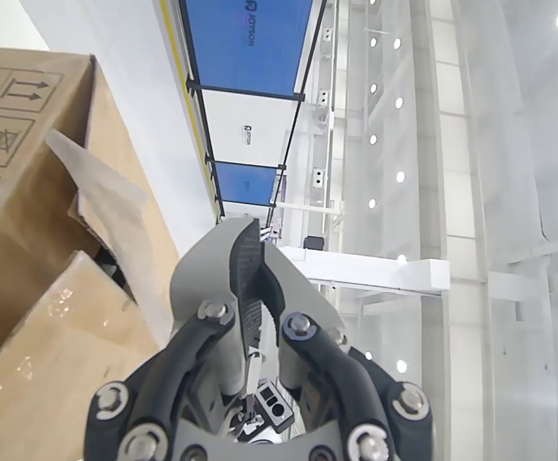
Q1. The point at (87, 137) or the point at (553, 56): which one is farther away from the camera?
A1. the point at (553, 56)

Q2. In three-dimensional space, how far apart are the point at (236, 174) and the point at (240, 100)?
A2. about 5.2 ft

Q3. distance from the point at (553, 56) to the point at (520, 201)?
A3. about 11.5 ft

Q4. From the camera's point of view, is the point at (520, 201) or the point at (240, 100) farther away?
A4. the point at (520, 201)

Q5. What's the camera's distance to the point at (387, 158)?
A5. about 33.3 ft

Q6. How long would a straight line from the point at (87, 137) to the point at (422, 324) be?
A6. about 32.6 ft

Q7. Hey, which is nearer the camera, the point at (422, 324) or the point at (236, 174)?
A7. the point at (236, 174)

